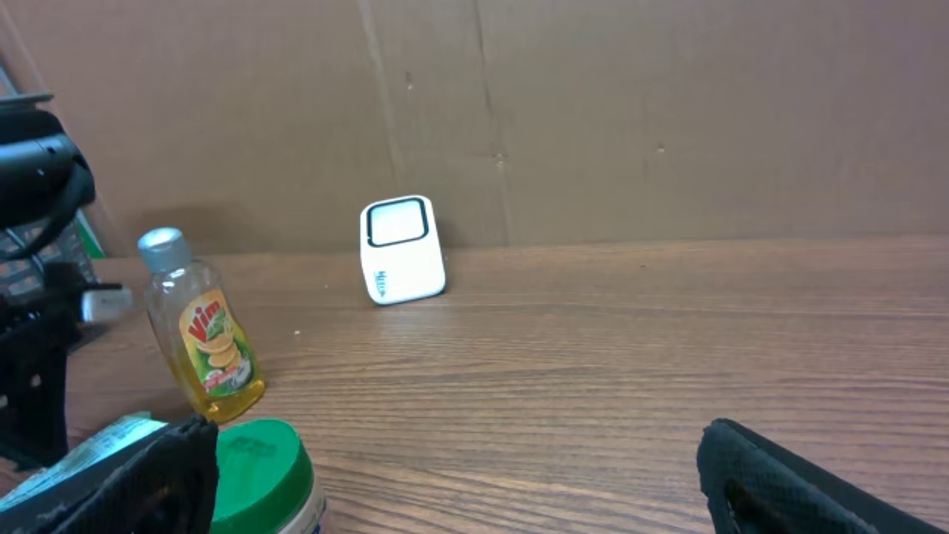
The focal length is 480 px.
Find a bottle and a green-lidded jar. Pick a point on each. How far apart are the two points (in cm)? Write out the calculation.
Bottle: at (199, 333), depth: about 37.9 cm
Green-lidded jar: at (272, 503), depth: about 22.6 cm
Offset across the image: about 13.4 cm
Depth offset = 37.9 - 22.6 = 15.3 cm
Total distance = sqrt(offset across the image^2 + depth offset^2) = sqrt(13.4^2 + 15.3^2) = 20.3 cm
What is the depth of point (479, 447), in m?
0.338
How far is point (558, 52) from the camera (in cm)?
53.3
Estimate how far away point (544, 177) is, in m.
0.602
